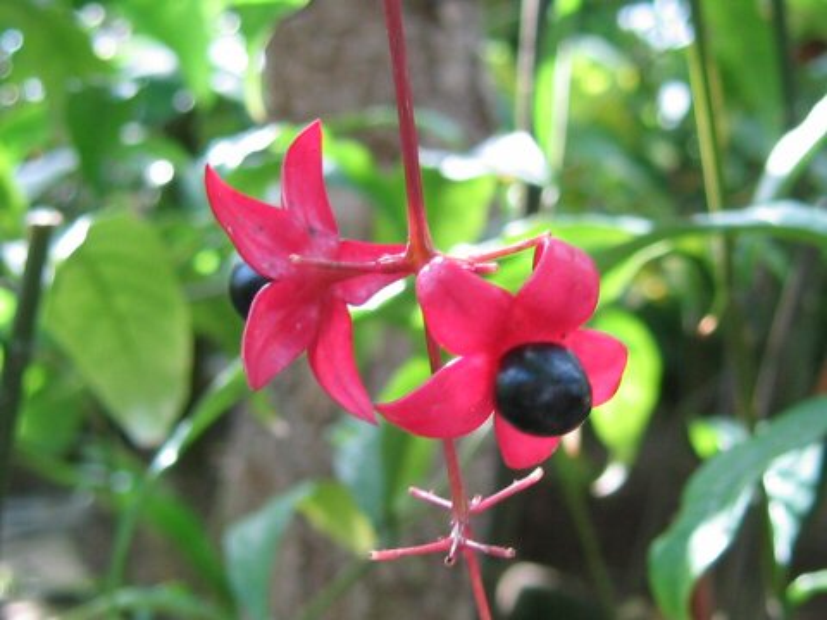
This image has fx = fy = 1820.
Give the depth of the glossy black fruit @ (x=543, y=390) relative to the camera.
around 14.1 cm
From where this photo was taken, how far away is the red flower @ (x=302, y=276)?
around 15.2 cm
